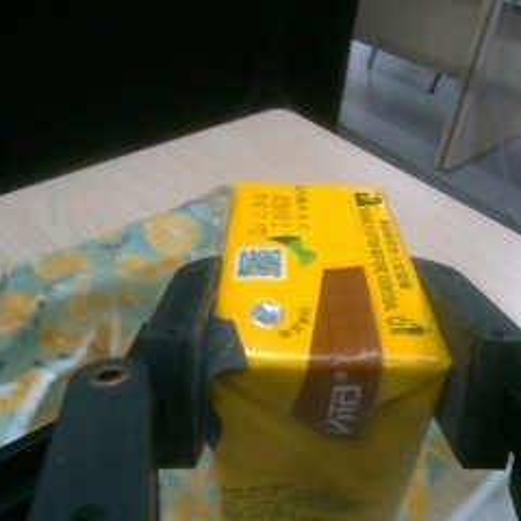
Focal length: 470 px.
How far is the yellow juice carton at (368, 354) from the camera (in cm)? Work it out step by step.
Actual size ≈ 3.3 cm
Opposite edges: (247, 351), (449, 357)
Size in the image = √((449 − 247)² + (357 − 351)²) = 202 px
Depth = focal length × actual size ÷ size in the image = 470 × 3.3 ÷ 202 = 7.7 cm
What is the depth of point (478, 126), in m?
1.761
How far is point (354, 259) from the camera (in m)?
0.094
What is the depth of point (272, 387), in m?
0.076
